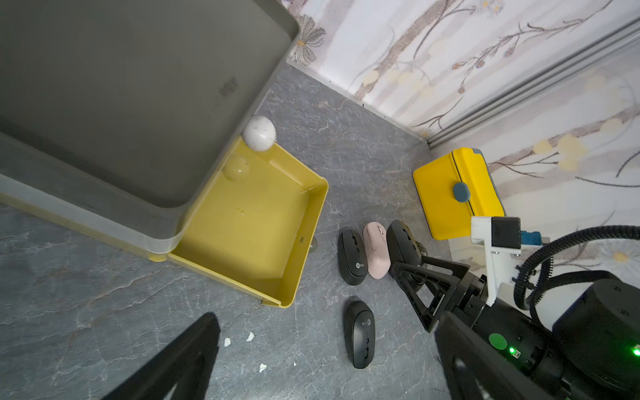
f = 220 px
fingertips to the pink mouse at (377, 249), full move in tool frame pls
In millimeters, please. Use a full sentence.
It's 107 mm right, 202 mm down and 295 mm forward in the gripper's frame.

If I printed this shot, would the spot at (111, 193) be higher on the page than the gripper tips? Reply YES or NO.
YES.

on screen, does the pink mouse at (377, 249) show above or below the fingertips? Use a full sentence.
The pink mouse at (377, 249) appears above the fingertips in the image.

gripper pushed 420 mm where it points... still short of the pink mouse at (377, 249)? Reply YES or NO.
NO

